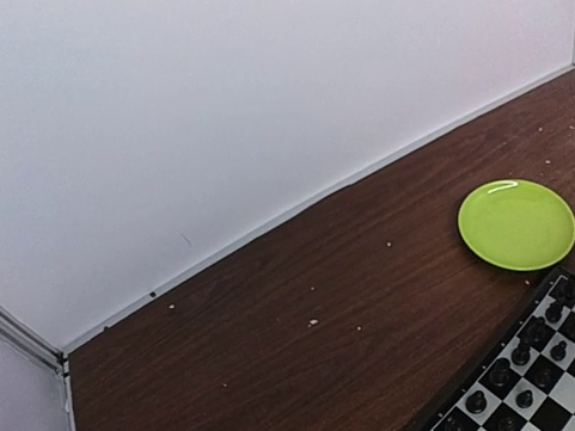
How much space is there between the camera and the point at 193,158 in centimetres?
51.6

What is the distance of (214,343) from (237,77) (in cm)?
33.0

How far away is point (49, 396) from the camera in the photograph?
1.652 ft

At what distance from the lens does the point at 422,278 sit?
0.44m

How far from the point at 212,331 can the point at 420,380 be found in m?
0.26

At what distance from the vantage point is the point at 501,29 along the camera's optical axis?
0.58m

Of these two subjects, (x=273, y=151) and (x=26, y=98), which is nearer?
(x=26, y=98)

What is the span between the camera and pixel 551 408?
0.28m

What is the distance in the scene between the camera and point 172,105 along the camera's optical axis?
46.7 centimetres

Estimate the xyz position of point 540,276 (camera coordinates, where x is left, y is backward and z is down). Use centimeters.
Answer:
(-28.6, -38.9, 6.5)

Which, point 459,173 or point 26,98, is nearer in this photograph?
point 26,98

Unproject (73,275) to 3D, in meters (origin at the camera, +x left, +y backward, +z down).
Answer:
(0.312, -0.525, 0.079)

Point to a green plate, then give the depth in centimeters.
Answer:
(517, 225), 44.1 centimeters

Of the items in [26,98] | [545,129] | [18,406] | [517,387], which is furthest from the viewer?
[545,129]

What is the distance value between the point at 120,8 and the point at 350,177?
16.10 inches

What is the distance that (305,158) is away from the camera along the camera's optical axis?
0.58m

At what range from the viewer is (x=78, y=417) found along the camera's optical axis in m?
0.46

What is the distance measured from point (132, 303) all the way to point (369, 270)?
368 mm
